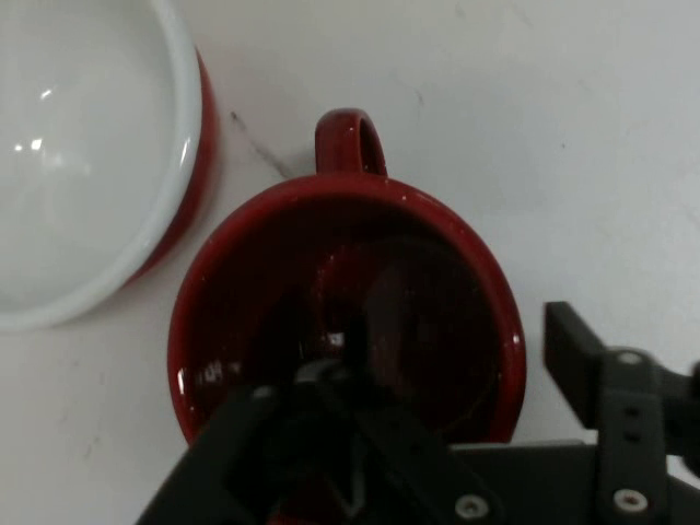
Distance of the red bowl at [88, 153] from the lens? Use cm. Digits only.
30.2

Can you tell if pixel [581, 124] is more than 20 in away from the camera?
nope

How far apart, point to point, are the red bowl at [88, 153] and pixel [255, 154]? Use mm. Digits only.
80

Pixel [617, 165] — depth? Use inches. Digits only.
10.0

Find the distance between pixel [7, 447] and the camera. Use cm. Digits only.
31.3

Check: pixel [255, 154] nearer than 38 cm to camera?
yep

